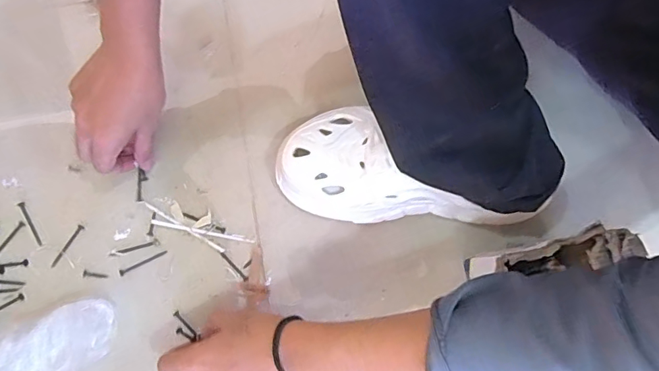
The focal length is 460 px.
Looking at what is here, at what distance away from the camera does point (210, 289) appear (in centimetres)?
46.2

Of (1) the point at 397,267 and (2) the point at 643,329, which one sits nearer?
(2) the point at 643,329

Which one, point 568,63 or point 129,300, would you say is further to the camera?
point 568,63

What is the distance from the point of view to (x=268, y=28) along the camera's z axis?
52.3cm

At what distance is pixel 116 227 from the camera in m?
0.47

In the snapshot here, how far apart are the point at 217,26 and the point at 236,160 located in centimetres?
15.7

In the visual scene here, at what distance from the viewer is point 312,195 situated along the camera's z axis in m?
0.45

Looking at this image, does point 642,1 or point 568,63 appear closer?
point 642,1

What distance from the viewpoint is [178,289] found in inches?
18.15

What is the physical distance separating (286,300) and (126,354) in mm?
159

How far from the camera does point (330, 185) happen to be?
434mm

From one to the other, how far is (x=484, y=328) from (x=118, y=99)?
0.34 meters

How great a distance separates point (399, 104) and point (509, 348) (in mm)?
196

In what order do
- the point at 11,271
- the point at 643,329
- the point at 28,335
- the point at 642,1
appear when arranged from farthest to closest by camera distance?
1. the point at 11,271
2. the point at 28,335
3. the point at 642,1
4. the point at 643,329

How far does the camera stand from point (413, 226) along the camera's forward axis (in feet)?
1.57

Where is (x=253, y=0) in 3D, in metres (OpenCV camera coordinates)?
(-0.087, -0.211, 0.531)

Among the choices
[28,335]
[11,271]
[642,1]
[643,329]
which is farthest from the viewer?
[11,271]

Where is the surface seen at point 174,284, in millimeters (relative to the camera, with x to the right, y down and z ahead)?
(-154, 98, 462)

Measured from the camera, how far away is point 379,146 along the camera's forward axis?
42.3 cm

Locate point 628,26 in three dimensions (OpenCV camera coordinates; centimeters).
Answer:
(23.4, -12.4, 36.3)

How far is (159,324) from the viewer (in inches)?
17.82

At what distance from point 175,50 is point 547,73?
407mm

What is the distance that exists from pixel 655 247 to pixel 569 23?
253 mm
